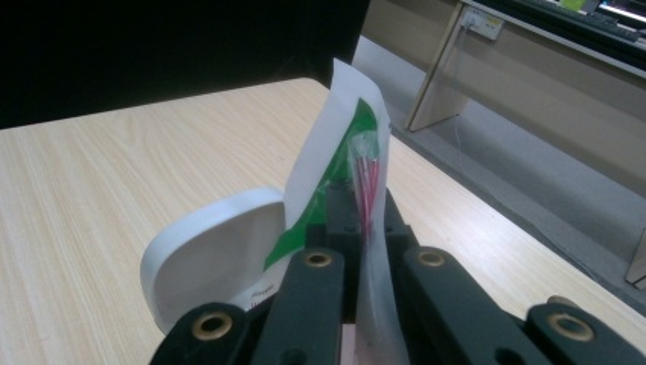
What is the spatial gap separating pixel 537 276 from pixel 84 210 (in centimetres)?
50.2

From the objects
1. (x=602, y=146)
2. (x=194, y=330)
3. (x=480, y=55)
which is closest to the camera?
(x=194, y=330)

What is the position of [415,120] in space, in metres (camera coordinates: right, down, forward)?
(0.514, -0.347, 1.818)

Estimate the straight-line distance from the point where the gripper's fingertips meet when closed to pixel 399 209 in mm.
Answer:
331

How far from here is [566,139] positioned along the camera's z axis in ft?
4.476

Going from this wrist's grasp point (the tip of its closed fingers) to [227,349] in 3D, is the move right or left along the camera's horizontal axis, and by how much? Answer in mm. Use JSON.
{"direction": "left", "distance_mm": 24}

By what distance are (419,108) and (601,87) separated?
0.753 metres

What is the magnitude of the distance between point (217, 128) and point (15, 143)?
218 mm

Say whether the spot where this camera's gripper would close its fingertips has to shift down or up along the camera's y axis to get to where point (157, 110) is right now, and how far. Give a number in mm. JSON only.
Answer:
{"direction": "up", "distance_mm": 112}

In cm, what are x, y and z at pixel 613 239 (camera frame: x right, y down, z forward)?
(141.7, 27.1, 159.5)

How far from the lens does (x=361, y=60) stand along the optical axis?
7.913 feet

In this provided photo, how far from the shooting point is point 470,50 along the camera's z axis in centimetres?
149.7

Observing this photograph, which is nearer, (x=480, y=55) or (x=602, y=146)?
(x=602, y=146)

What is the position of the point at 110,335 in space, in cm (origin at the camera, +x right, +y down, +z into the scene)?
(-16.1, 11.6, 25.0)

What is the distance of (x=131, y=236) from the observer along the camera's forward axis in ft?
1.028

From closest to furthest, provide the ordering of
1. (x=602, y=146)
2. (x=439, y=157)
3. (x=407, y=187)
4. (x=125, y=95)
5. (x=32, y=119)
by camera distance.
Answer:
(x=407, y=187), (x=32, y=119), (x=125, y=95), (x=602, y=146), (x=439, y=157)

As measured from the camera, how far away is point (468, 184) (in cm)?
167.4

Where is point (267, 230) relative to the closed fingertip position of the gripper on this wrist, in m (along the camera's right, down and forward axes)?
(-0.034, 0.013, 0.042)

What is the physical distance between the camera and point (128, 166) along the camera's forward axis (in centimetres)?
37.6

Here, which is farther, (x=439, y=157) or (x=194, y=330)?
(x=439, y=157)

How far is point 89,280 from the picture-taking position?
0.903 ft

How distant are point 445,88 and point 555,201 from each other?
83.0cm

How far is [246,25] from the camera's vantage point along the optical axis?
998 millimetres

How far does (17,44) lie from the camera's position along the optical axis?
2.186 ft

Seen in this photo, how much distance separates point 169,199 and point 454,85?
1.595m

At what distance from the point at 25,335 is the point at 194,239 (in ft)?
0.731

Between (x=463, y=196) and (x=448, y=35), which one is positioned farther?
(x=448, y=35)
